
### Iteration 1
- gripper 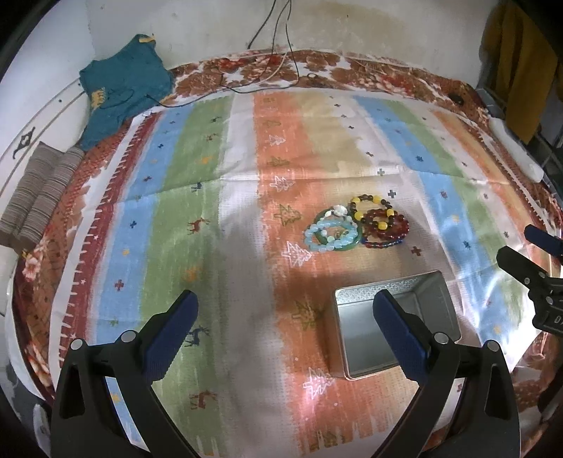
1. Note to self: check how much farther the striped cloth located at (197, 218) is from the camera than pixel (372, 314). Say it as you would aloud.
seven centimetres
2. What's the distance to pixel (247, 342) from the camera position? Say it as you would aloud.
twenty-two centimetres
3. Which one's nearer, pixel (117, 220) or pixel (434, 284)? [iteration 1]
pixel (434, 284)
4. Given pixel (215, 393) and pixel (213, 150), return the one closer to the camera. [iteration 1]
pixel (215, 393)

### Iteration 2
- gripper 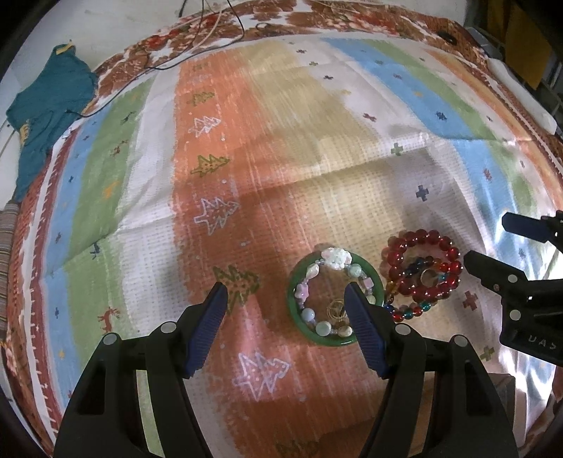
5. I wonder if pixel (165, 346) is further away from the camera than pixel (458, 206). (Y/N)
N
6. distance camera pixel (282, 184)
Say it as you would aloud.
nineteen centimetres
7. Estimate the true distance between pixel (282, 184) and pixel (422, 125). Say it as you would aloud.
twenty-one centimetres

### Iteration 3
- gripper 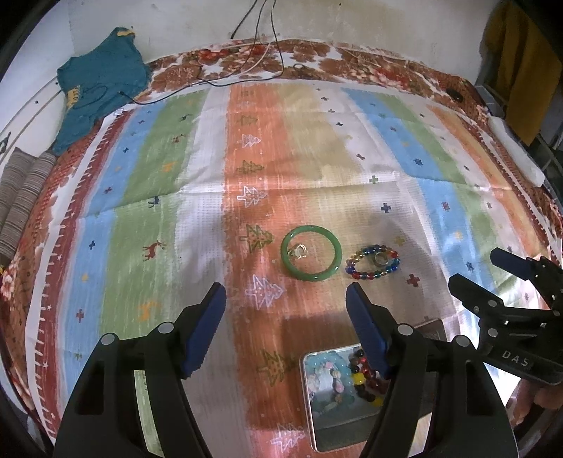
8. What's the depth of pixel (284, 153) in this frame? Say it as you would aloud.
thirty-five centimetres
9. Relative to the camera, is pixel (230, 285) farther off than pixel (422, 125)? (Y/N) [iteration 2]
N
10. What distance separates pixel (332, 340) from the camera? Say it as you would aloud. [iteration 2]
fourteen centimetres
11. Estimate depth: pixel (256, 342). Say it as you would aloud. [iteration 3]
twenty centimetres
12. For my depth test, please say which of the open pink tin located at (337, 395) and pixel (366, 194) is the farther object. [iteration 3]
pixel (366, 194)
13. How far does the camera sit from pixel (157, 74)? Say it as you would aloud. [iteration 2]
thirty-two centimetres
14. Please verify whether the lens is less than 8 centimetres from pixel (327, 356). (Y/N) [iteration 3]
N
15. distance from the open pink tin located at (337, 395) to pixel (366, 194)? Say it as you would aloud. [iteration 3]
twenty-seven centimetres
